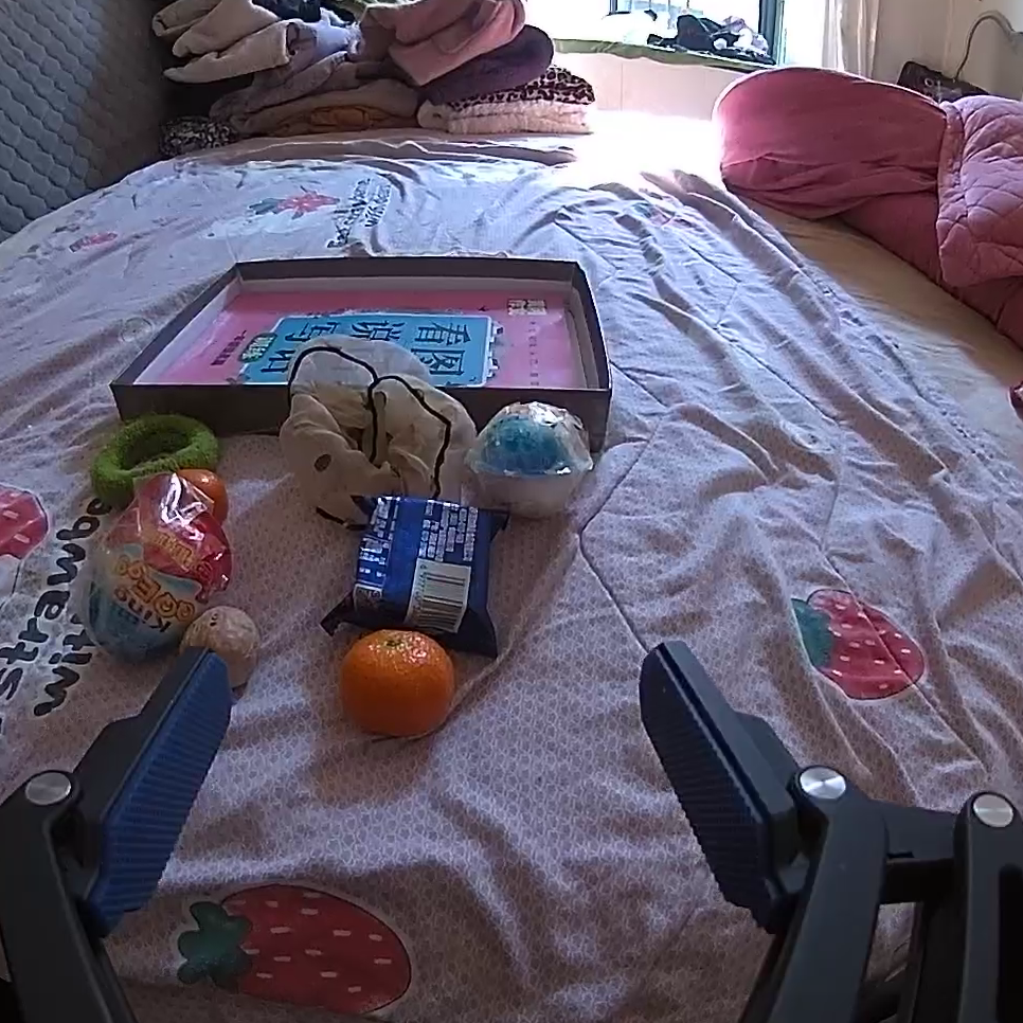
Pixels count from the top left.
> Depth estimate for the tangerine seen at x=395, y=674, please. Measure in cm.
Estimated at 21.3 centimetres.
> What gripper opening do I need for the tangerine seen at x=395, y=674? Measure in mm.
Something like 40 millimetres.
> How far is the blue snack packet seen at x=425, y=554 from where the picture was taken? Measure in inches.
It's 10.1 inches away.
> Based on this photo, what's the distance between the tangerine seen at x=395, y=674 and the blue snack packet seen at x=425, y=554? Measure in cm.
5.7 centimetres
